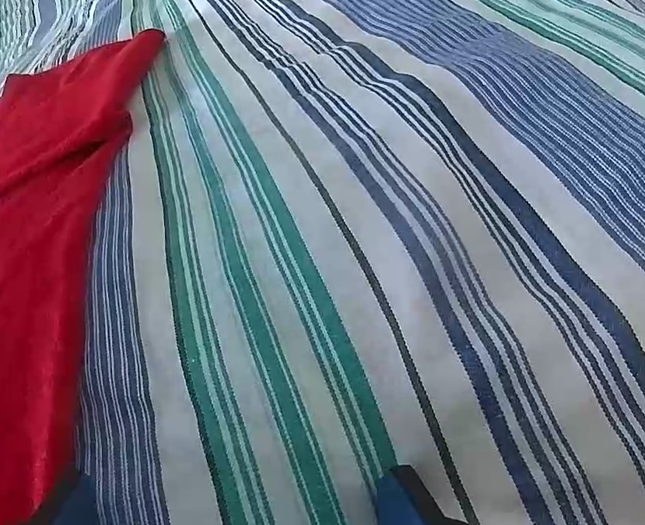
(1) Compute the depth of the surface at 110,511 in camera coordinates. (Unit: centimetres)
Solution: 11.0 cm
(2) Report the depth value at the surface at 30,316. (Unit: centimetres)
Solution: 16.1 cm
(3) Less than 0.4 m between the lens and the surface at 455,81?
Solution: yes
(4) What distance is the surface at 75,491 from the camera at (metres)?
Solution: 0.085 m
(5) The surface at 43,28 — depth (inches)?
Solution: 34.1 in
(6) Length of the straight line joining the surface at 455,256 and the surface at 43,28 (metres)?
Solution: 1.119 m
